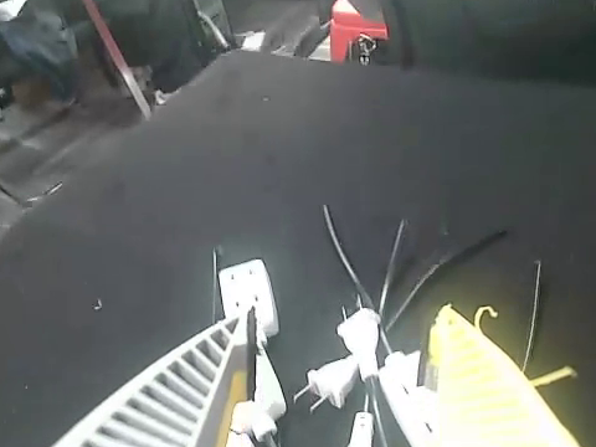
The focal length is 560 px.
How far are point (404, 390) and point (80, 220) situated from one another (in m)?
0.32

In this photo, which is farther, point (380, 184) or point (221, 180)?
point (221, 180)

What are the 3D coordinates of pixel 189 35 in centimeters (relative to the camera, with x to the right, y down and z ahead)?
(-33.2, -57.5, 173.0)

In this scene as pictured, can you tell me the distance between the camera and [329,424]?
291 millimetres

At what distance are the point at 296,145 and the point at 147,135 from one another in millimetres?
162

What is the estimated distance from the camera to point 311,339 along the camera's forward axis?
1.094ft

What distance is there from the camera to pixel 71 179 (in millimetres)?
525

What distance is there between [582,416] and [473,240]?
0.12m

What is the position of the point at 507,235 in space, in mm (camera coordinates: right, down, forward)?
(131, 7, 352)

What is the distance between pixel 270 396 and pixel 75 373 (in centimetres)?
14.0

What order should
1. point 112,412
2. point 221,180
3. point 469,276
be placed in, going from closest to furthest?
point 112,412, point 469,276, point 221,180

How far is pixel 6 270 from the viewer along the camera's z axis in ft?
1.48

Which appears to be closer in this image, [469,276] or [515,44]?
[469,276]

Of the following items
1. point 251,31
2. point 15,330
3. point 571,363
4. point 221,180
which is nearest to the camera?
point 571,363

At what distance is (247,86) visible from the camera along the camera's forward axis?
0.58 metres

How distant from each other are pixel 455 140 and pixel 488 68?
129 mm

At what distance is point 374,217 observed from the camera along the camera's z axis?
394 mm

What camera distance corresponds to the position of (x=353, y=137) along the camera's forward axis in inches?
18.52

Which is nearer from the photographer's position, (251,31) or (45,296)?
(45,296)

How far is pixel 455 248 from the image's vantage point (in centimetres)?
35.5

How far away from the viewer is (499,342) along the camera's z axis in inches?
11.98

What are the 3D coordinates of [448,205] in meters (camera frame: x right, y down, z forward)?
(0.103, -0.012, 0.384)

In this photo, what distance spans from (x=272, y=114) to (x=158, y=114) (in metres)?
0.13
